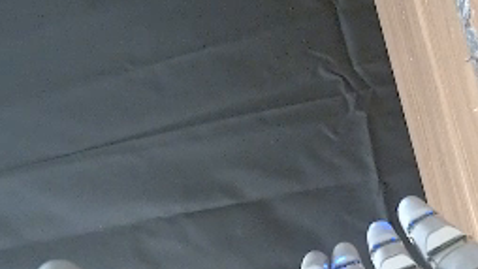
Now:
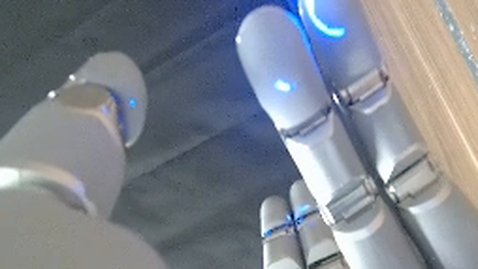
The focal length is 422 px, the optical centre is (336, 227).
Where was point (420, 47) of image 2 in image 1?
[471, 189]
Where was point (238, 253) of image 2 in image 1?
out of view
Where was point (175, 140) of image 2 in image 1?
[202, 196]
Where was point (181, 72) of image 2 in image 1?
[229, 135]
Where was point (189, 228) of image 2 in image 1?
out of view
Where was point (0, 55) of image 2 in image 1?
[68, 68]
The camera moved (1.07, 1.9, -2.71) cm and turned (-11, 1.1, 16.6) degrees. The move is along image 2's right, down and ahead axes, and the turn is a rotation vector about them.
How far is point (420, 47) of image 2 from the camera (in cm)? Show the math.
In image 1: (471, 189)
Lens distortion: small, but non-square pixels can throw off triangulation
Estimated depth: about 36.7 cm
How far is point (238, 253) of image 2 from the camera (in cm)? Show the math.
In image 1: out of view, so can't triangulate
Estimated depth: about 54.5 cm
